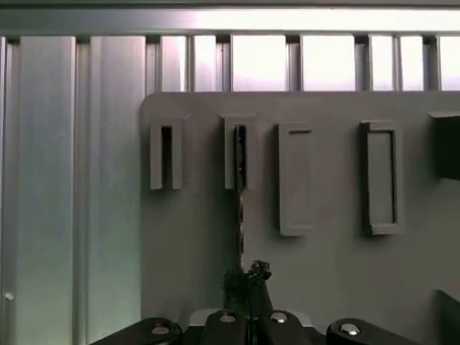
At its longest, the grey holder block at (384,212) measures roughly 5.8 cm.
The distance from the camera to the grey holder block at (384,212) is 20.9 cm.
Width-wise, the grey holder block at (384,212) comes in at 2.0 cm.
